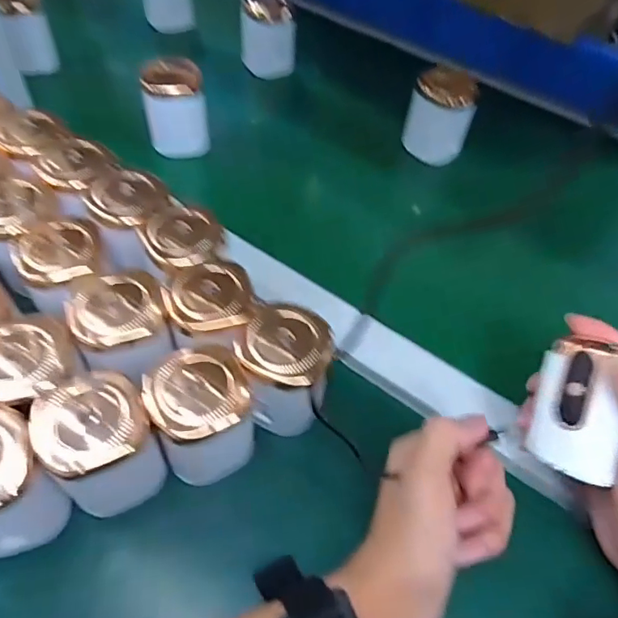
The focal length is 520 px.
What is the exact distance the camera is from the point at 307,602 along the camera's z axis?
245 millimetres

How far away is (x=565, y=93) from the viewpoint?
1.977 ft

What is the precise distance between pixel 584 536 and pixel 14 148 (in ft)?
1.544

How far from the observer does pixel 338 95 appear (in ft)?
2.139

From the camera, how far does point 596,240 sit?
624mm

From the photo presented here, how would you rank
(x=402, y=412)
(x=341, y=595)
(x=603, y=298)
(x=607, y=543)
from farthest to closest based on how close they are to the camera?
1. (x=603, y=298)
2. (x=402, y=412)
3. (x=607, y=543)
4. (x=341, y=595)

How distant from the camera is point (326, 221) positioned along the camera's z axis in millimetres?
704

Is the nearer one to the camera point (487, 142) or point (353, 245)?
point (487, 142)

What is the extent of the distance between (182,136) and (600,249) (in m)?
0.503

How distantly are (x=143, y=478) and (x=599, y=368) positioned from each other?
269 millimetres

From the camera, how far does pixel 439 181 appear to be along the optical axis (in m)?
0.674

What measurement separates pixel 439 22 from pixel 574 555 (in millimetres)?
600

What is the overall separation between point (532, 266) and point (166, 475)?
1.760 ft

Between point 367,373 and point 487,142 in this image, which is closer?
point 367,373

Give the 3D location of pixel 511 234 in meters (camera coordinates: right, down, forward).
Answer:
(0.263, -0.097, 0.668)

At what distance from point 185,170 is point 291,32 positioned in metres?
0.203

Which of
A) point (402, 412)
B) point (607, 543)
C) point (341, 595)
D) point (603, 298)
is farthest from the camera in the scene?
point (603, 298)

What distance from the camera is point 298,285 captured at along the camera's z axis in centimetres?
42.4

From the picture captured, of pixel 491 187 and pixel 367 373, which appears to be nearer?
pixel 367 373

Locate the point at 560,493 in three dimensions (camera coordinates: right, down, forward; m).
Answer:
(0.160, 0.117, 0.331)

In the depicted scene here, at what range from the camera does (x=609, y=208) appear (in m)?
0.606

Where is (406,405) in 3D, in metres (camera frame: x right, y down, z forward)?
(0.070, 0.069, 0.371)

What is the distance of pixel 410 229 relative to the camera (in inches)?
27.63
